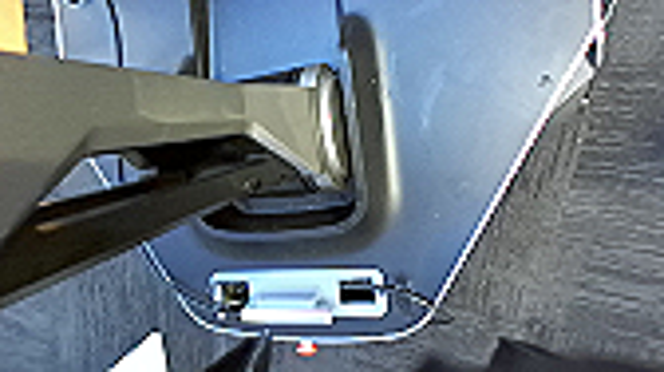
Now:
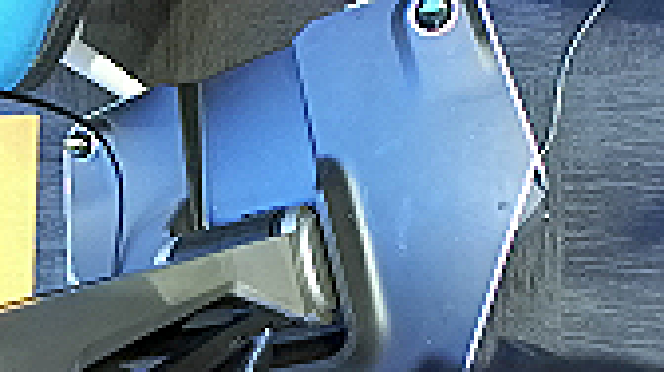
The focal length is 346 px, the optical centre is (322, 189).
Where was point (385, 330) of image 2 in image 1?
[395, 203]
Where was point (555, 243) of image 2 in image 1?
[573, 144]
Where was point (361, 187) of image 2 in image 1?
[389, 52]
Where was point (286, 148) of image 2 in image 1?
[306, 3]
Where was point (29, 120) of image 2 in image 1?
out of view
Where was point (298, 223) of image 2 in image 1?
[318, 82]
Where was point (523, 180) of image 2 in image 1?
[577, 52]
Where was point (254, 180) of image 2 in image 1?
[268, 39]
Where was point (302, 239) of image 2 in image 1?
[322, 101]
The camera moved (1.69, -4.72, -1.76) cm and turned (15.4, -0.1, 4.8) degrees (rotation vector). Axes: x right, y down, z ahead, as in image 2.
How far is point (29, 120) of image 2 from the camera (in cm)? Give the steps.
In image 1: out of view, so can't triangulate
Estimated depth ≈ 96.3 cm
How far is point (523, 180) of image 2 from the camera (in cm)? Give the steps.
In image 1: (577, 52)
Lens distortion: small
Corrected for the turn = (577, 52) rotated by (-15.4, 0.1, -4.8) degrees = (552, 132)
Parallax in y = 132 - 180 = -48 px
Pixels from centre = 132 - 189 = -57 px
Depth = (focal length * move down - pixels from centre * move ahead) / parallax = (346 * (-4.72) - (-57) * (-1.76)) / (-48) = (-1633.12 - 100.32) / (-48) = -1733.44 / (-48) = 36.1 cm
